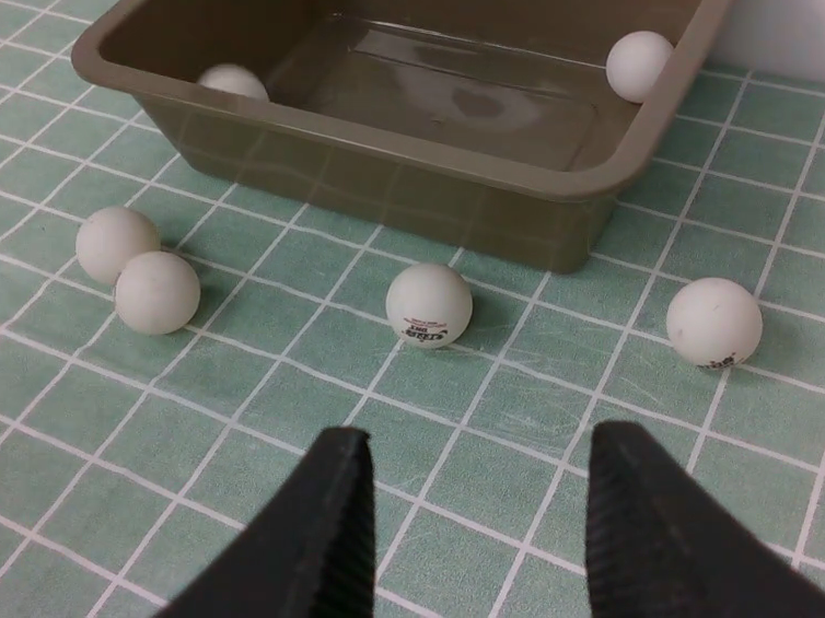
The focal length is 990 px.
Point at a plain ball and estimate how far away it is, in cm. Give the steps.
Pixel: (712, 313)
Edges: (666, 323), (762, 323)
Apparent size = 762 - 666 = 96 px
Real size ≈ 4.0 cm
Distance = focal length * real size / apparent size = 990 * 4.0 / 96 = 41.2 cm
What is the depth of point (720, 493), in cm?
40.4
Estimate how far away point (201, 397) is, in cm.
46.3
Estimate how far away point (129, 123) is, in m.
0.617
